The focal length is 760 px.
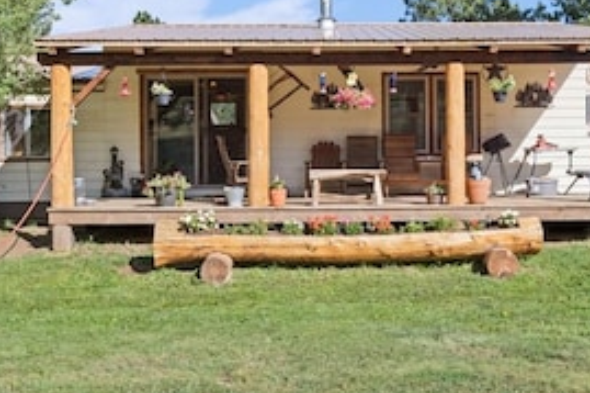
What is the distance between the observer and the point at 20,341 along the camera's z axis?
6841 millimetres

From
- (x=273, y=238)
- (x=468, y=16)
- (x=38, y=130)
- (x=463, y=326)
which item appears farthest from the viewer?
(x=468, y=16)

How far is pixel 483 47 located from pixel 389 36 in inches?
63.1

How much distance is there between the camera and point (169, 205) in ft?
36.7

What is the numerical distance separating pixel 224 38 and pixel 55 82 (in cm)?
268

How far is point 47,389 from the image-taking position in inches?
212

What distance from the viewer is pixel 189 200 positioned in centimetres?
1193

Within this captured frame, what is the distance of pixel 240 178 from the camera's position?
41.6 ft

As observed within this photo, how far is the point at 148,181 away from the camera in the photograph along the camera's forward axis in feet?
41.0

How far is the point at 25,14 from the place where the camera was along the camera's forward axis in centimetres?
1157

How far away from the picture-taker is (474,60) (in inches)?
415

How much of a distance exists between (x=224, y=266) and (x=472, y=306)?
2859 millimetres

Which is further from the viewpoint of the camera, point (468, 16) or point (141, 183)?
point (468, 16)

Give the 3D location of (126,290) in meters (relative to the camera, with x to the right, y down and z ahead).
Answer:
(-1.86, 1.04, 8.62)

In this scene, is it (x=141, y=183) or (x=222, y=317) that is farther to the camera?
(x=141, y=183)

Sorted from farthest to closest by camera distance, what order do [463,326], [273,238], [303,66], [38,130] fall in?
[38,130], [303,66], [273,238], [463,326]

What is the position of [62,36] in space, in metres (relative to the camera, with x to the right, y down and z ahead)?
(-3.20, -2.23, 10.56)

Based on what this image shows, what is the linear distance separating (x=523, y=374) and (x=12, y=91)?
31.4 feet

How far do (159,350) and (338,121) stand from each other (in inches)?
284

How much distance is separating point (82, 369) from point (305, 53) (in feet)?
19.4

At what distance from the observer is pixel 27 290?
880cm

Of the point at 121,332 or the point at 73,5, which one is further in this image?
the point at 73,5

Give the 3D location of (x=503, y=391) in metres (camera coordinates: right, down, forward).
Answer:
(1.35, 1.26, 4.89)
